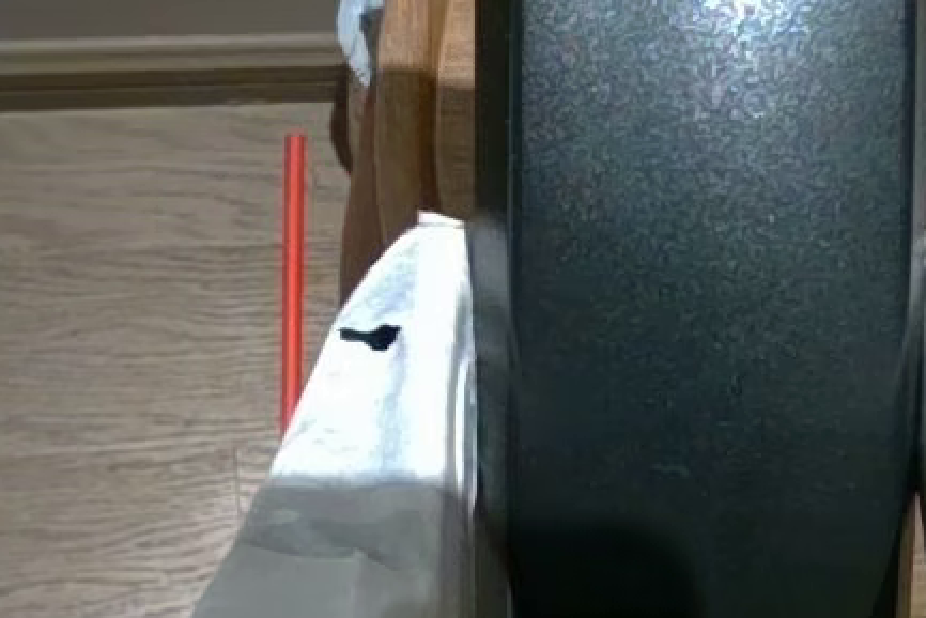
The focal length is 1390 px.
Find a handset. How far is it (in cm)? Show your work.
Position in the image: (696, 199)
Edges: (512, 302), (912, 302)
Apparent size = 912 − 512 = 400 px
Physical size ≈ 2.6 cm
Distance = focal length × physical size ÷ apparent size = 1390 × 2.6 ÷ 400 = 9.0 cm
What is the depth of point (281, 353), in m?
0.951
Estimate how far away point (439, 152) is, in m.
0.343
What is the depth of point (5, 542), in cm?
88.6
